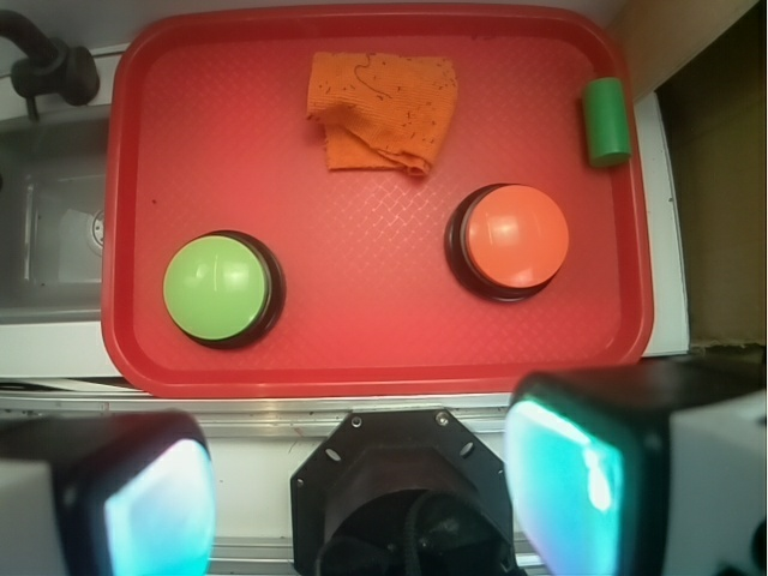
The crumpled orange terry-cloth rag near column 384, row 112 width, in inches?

around 3.9 inches

